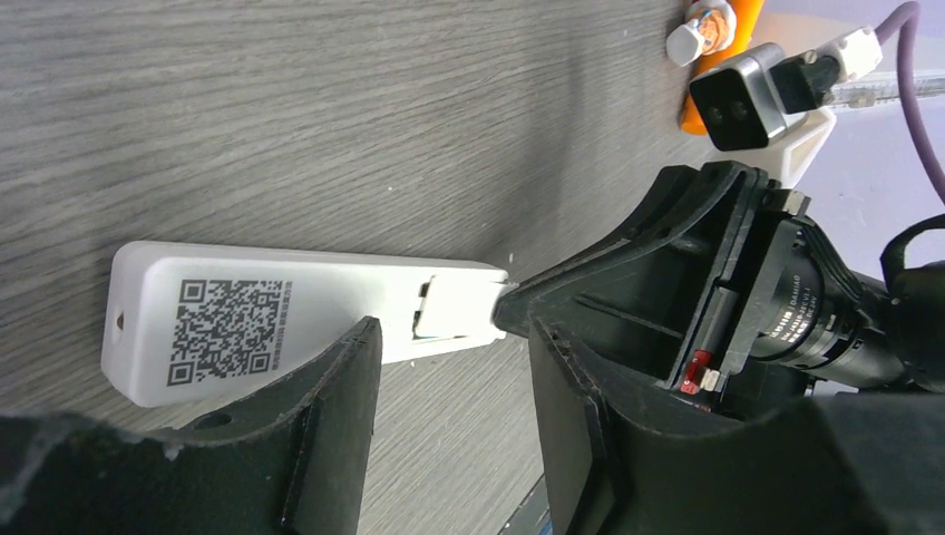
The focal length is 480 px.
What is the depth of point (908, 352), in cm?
19.7
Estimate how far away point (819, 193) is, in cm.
63.6
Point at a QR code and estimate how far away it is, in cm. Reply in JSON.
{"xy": [231, 311], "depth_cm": 11.9}
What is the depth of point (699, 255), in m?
0.208
